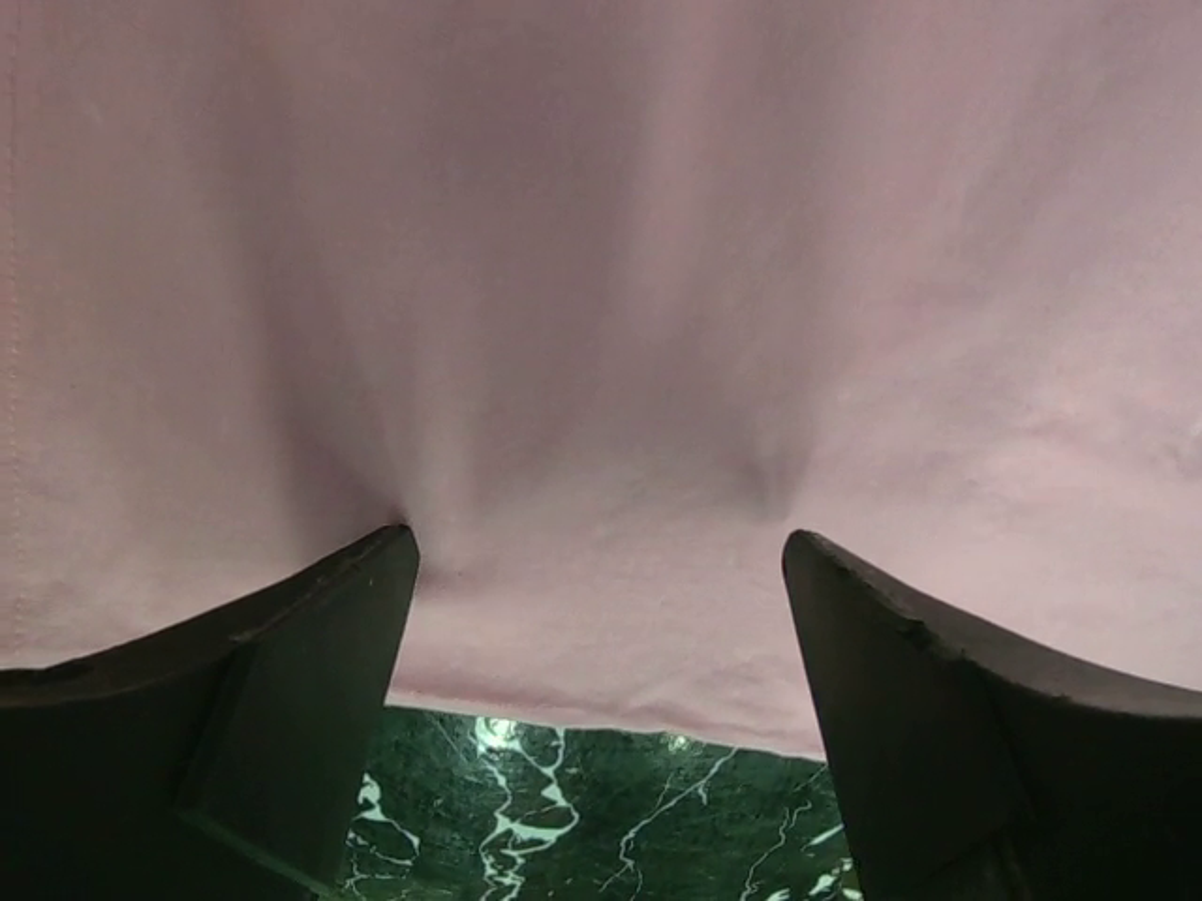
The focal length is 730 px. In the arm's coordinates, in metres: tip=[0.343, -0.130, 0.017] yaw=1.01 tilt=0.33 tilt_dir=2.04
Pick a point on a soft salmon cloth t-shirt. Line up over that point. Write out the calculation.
Soft salmon cloth t-shirt: at (611, 295)
Where the gripper would land: (588, 528)
Error right in the image ≈ 0.004 m
Error up in the image ≈ 0.052 m
Image right, in the arm's axes = (cos(yaw), sin(yaw)) = (cos(1.01), sin(1.01)) = (0.532, 0.847)
Image up, in the arm's axes = (-sin(yaw), cos(yaw)) = (-0.847, 0.532)
Move = error right × image right + error up × image up = 0.004 × (0.532, 0.847) + 0.052 × (-0.847, 0.532) = (-0.042, 0.031) m
Goal = tip + move = (0.343, -0.130) + (-0.042, 0.031) = (0.301, -0.099) m
Length of the move = √((-0.042)² + 0.031²) = 0.052 m
Lined up before moving (within 0.02 m)? 0.052 ≥ 0.02, so no
